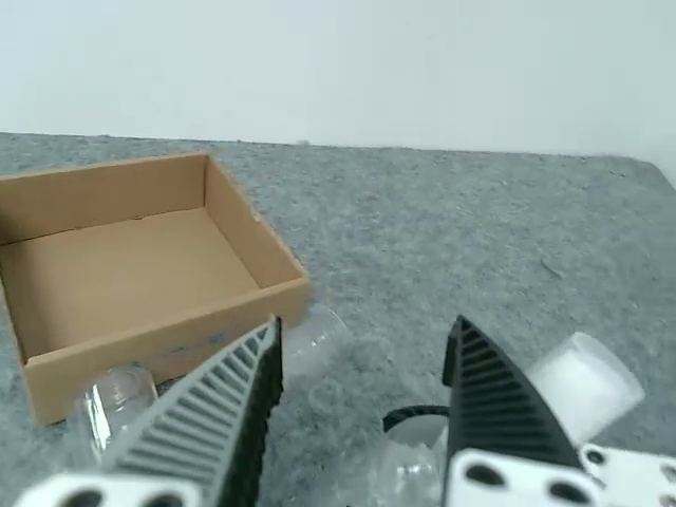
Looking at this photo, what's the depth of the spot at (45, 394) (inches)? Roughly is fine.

10

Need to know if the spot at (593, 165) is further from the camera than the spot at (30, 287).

yes

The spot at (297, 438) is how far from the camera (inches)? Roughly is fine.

12

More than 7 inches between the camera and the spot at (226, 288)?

yes

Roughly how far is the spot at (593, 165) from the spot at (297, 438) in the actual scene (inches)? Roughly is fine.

23

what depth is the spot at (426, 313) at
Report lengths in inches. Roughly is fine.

16

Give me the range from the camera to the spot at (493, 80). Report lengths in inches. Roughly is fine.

25

